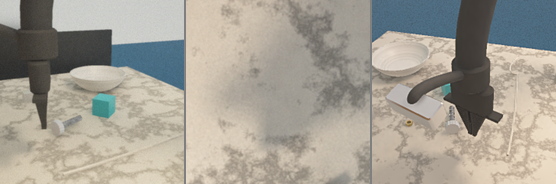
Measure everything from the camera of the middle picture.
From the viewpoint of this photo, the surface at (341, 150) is 20.5cm away.
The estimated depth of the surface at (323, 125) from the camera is 19.9cm.
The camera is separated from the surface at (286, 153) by 20.1cm.
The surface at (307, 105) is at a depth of 19.5cm.
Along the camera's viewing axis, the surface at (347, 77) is 19.3cm out.
